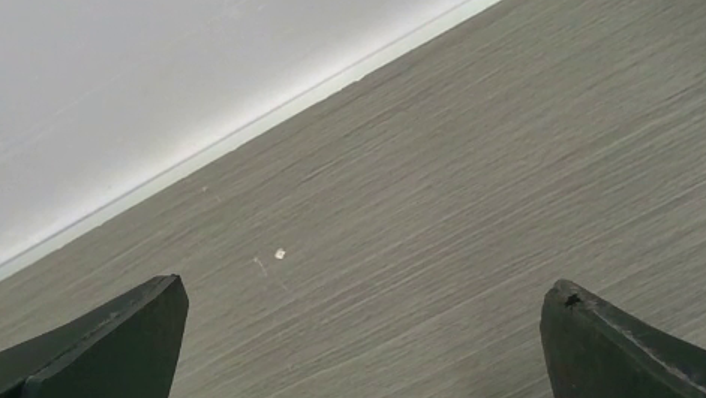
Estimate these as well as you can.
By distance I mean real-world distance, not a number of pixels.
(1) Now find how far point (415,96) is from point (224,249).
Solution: 18.4 centimeters
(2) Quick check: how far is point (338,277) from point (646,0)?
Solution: 28.4 centimeters
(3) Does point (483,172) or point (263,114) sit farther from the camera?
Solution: point (263,114)
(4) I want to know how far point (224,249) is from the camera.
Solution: 49.5 centimeters
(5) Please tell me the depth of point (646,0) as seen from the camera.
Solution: 43.9 centimeters
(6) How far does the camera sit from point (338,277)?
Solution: 44.9 centimeters
